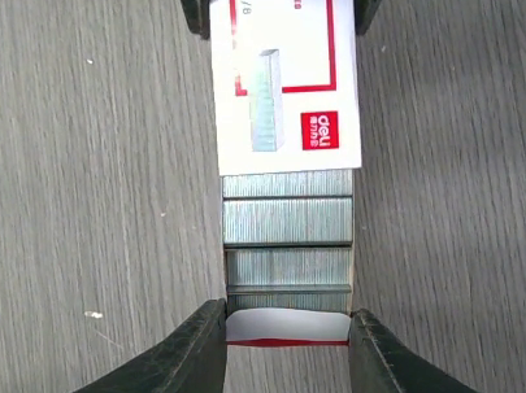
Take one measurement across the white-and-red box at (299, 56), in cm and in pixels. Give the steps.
Real size ~ 3.7 cm
Edge pixels: (212, 61), (353, 54)
Size in the image = sqrt((353 - 212)**2 + (61 - 54)**2) = 141 px
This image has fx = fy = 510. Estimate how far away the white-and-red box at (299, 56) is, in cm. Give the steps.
Distance from the camera = focal length * real size / size in the image = 510 * 3.7 / 141 = 13.4 cm
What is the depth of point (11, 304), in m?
0.229
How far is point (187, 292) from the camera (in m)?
0.213
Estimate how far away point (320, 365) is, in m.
0.202
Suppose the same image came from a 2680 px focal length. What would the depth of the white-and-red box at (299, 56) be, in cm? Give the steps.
Distance from the camera = focal length * real size / size in the image = 2680 * 3.7 / 141 = 70.3 cm
